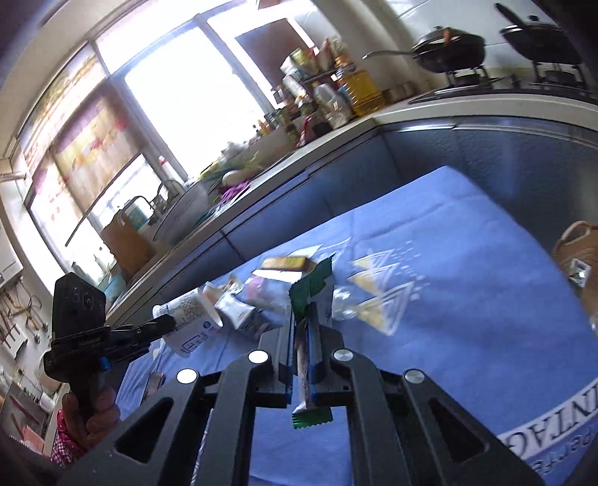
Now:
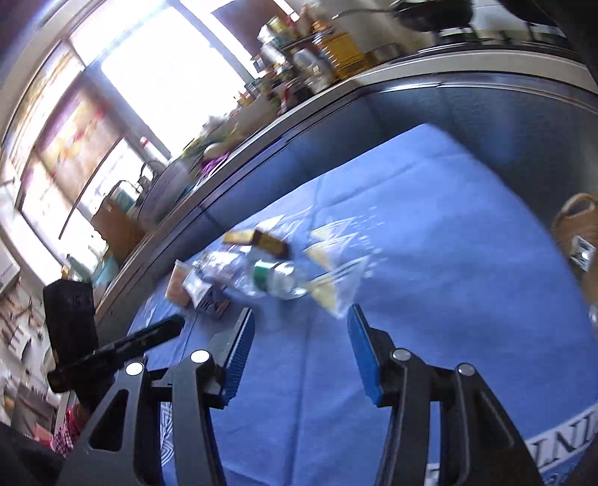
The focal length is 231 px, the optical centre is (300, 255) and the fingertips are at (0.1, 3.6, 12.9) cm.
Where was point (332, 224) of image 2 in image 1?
[373, 255]
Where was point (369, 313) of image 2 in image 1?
[416, 330]
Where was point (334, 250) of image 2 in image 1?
[380, 277]
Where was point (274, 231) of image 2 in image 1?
[315, 259]
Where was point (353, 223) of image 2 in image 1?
[393, 255]
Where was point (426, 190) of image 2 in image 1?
[456, 226]
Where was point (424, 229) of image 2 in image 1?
[459, 259]
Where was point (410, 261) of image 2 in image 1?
[450, 286]
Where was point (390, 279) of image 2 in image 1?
[434, 301]
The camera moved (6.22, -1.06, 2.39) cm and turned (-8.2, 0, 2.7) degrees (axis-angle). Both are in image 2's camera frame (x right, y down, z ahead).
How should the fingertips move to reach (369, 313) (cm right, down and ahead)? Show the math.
In image 1: (416, 330)
Lens distortion: too large to triangulate
Depth ~ 18.6 cm
Right of the camera ~ 5.8 cm
Down from the camera ~ 5.0 cm
Offset = (right, down, depth) - fingertips = (5.8, 5.0, 18.6) - (0.1, 3.6, 12.9) = (5.7, 1.4, 5.7) cm
Is that point where the fingertips would close? no
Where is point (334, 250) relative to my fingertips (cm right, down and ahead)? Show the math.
In image 1: (380, 277)
Lens distortion: too large to triangulate
Depth ~ 25.1 cm
Right of the camera = (x - centre x) * depth / focal length = (334 - 300) * 25.1 / 231 = 3.7 cm
Down from the camera = (y - centre y) * depth / focal length = (250 - 255) * 25.1 / 231 = -0.5 cm
Offset = (right, down, depth) - fingertips = (3.7, -0.5, 25.1) - (0.1, 3.6, 12.9) = (3.6, -4.1, 12.2) cm
Is that point where the fingertips would close? no
